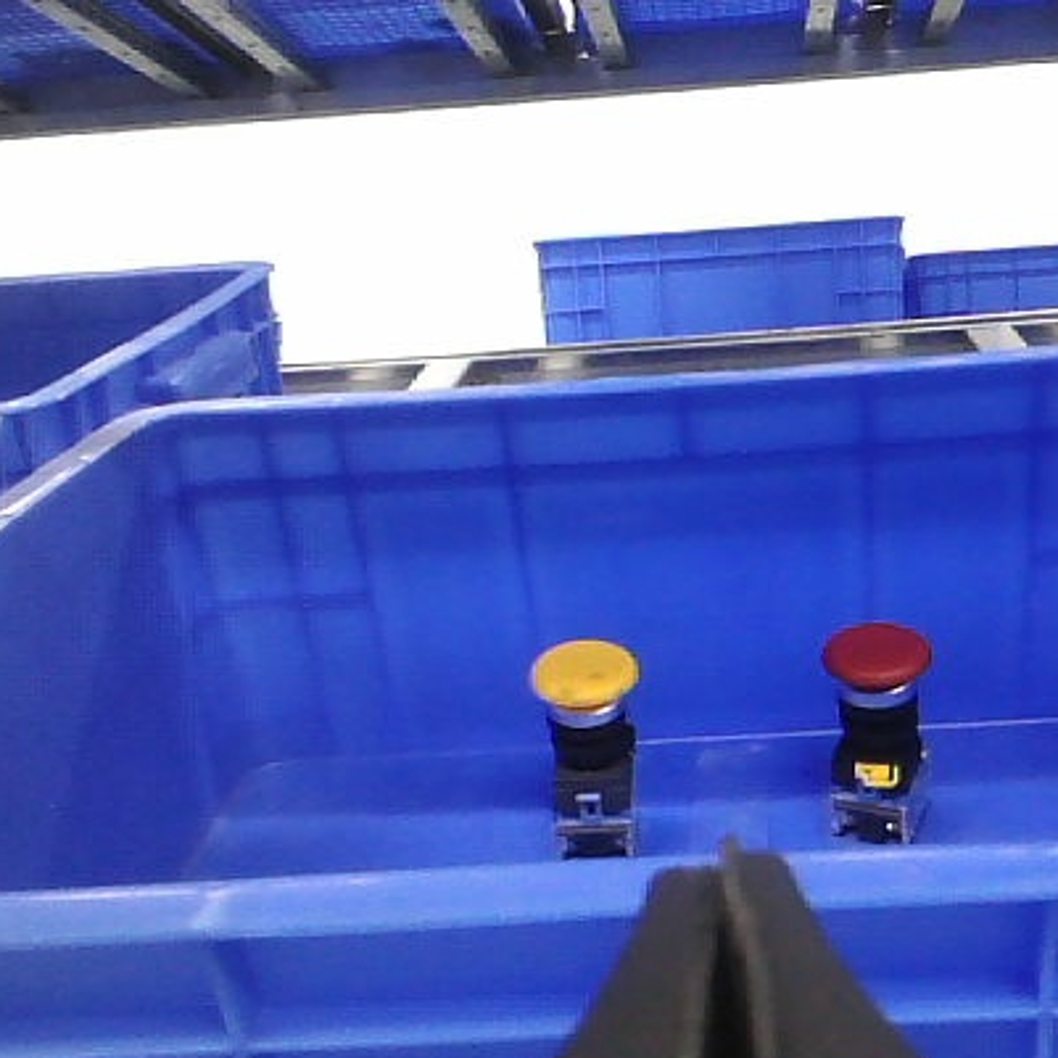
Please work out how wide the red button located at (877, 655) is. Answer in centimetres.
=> 3.8 cm
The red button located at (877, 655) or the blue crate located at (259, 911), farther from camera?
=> The red button
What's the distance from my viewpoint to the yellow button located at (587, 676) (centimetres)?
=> 46.5 cm
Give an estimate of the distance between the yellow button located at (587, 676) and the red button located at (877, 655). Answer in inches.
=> 4.1 in
